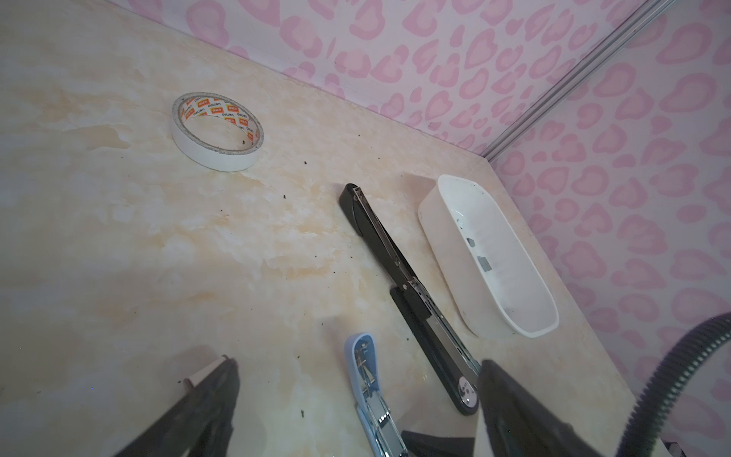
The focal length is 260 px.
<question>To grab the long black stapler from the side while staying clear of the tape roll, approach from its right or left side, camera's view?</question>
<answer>right</answer>
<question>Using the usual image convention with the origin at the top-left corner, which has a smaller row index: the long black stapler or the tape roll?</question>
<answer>the tape roll</answer>
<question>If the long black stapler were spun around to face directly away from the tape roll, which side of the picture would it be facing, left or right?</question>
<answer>right</answer>
